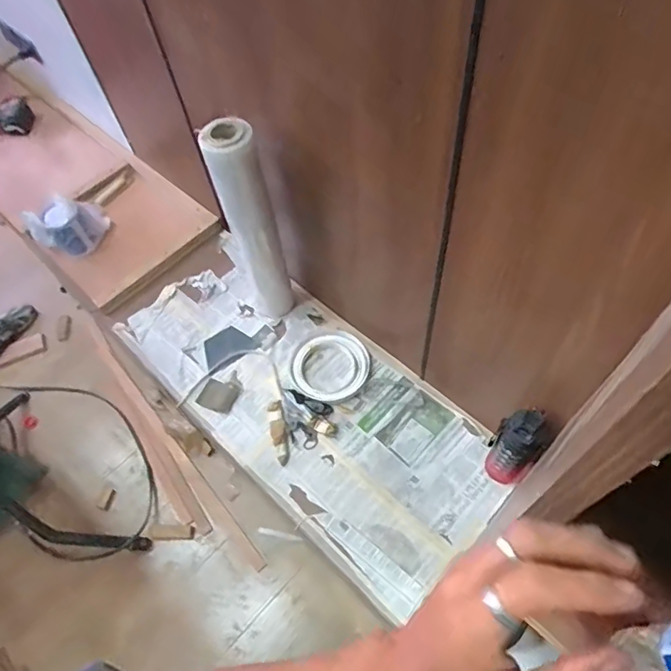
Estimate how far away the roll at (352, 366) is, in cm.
118.8
